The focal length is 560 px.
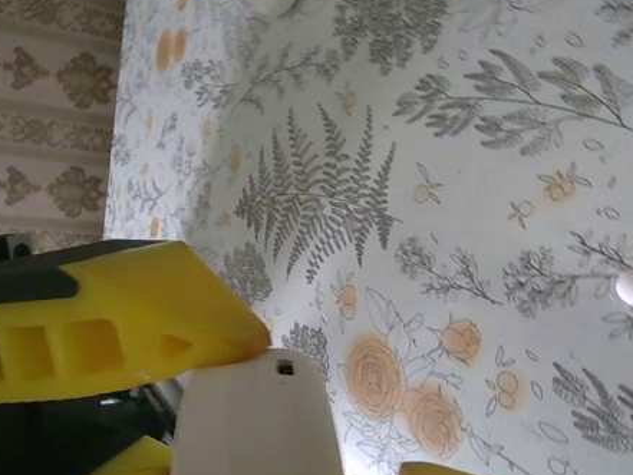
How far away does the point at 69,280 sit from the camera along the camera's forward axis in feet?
0.325

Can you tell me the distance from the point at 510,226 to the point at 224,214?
0.781ft

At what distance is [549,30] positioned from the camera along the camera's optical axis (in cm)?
20.6

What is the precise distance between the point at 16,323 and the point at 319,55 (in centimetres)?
25.5

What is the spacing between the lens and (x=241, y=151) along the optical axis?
1.278 feet

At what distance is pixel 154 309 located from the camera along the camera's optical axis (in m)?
0.100

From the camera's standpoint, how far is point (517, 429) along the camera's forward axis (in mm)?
204

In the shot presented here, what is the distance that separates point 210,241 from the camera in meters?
0.425

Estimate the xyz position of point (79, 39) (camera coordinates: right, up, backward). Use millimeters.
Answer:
(-292, 243, -687)

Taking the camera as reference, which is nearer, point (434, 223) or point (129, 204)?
point (434, 223)

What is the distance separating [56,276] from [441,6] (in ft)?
0.681

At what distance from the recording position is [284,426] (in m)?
0.084

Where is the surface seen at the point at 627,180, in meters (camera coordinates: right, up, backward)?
(0.096, 0.017, -0.180)

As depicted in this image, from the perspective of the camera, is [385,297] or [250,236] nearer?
[385,297]

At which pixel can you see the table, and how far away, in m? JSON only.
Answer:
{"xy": [507, 149], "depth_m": 0.217}

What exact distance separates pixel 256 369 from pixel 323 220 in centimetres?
21.1

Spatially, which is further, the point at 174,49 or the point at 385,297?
the point at 174,49

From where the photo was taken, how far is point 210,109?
0.435 meters
